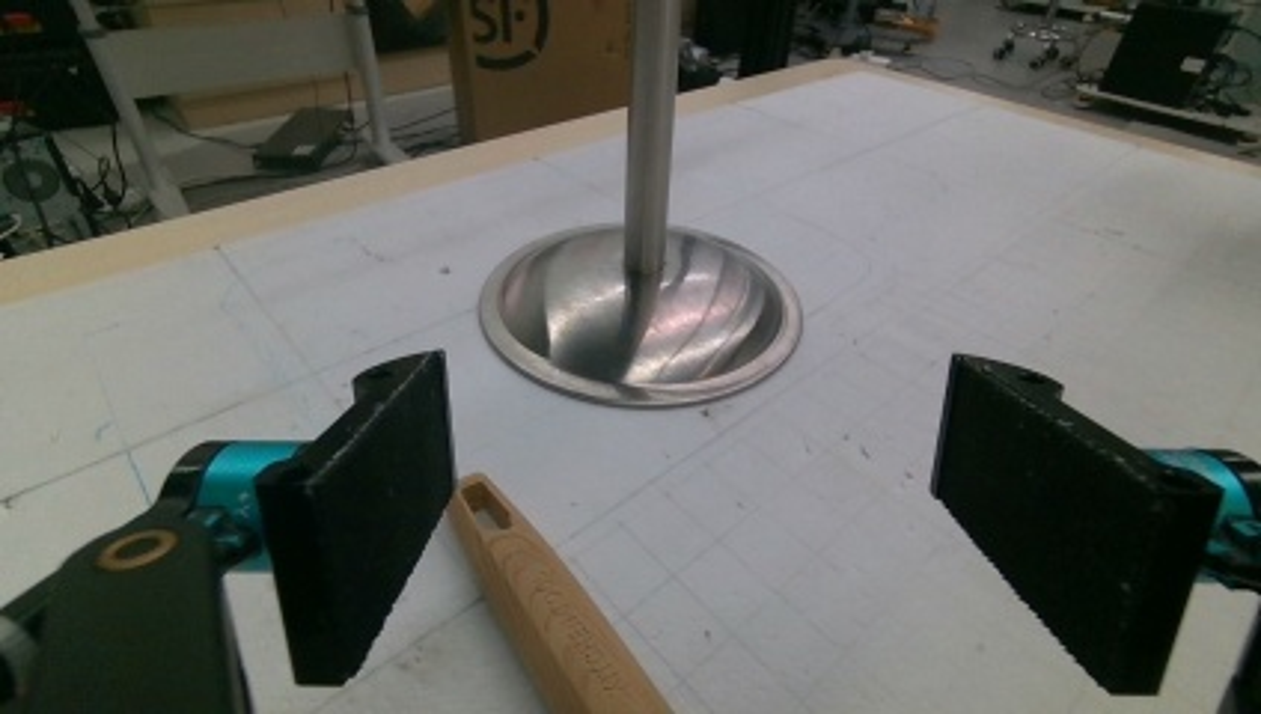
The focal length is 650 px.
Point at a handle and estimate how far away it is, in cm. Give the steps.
Location: (551, 611)
Edges: (508, 638), (580, 586)
Apparent span = sqrt((580 - 508)^2 + (638 - 586)^2) = 89 px
Actual span ≈ 2.4 cm
Depth = focal length * actual span / apparent span = 650 * 2.4 / 89 = 17.5 cm
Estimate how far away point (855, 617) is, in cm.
18.5
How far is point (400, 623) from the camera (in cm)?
17.8
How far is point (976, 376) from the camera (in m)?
0.092
